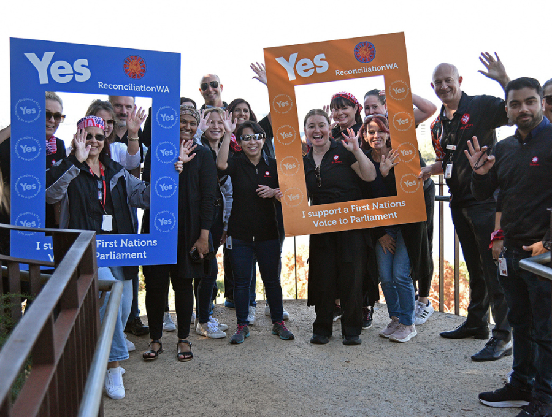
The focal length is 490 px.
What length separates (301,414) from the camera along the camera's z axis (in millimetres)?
3082

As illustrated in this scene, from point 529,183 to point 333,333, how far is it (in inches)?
95.7

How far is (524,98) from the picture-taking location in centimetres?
299

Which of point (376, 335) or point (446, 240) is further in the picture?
point (446, 240)

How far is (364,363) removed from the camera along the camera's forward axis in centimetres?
390

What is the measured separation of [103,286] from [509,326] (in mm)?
3170

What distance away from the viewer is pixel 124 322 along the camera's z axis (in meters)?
3.75

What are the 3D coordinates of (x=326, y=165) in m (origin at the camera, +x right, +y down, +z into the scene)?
(0.45, -0.38, 4.31)

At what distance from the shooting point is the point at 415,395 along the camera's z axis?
3303mm

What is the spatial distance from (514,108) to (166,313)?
3761 mm

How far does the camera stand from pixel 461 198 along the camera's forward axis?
4.14 metres

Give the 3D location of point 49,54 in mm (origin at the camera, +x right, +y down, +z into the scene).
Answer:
(-1596, -1082, 3424)

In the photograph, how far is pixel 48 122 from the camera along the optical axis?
137 inches

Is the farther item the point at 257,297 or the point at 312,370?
the point at 257,297

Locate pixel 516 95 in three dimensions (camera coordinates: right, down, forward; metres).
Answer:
(1.49, -0.70, 3.02)

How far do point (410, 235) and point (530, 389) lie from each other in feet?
5.42

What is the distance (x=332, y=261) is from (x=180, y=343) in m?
1.51

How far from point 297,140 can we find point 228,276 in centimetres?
192

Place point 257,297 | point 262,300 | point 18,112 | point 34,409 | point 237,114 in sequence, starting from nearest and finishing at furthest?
point 34,409
point 18,112
point 237,114
point 262,300
point 257,297

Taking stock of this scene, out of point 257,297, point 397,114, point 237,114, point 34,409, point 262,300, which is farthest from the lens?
point 257,297

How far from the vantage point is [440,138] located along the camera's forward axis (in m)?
4.35

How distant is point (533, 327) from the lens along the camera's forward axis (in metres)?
2.95

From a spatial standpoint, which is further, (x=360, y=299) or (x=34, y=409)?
(x=360, y=299)
